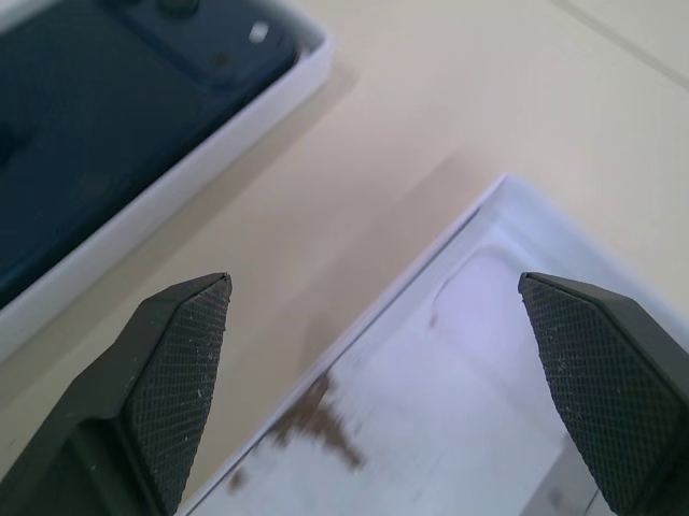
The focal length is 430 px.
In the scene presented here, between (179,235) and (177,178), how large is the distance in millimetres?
25

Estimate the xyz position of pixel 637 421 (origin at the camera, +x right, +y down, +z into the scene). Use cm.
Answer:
(4.5, 2.5, 6.4)

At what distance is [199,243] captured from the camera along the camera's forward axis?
172mm

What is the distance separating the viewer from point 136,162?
0.499 feet

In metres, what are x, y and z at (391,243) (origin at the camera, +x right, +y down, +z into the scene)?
(0.022, -0.006, 0.182)

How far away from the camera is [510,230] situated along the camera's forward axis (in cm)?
18.9

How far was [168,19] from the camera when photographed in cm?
17.4

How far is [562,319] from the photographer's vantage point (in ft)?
0.281

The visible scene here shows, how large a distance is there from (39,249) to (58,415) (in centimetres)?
10.2

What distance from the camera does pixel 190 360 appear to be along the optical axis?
0.249 feet

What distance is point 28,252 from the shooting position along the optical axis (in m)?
0.135

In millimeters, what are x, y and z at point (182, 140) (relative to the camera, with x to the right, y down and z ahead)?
(-58, -44, 158)

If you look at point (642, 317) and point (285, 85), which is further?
point (285, 85)

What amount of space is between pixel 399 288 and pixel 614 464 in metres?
0.110

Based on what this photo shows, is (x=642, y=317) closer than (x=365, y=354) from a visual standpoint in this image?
Yes

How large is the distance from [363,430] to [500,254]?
0.095 meters

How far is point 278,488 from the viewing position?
0.143 metres

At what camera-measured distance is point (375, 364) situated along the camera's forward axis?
6.41 inches

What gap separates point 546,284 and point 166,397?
7.9 centimetres

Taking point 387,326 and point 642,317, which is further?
point 387,326

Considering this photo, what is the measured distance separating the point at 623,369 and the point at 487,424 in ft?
0.338
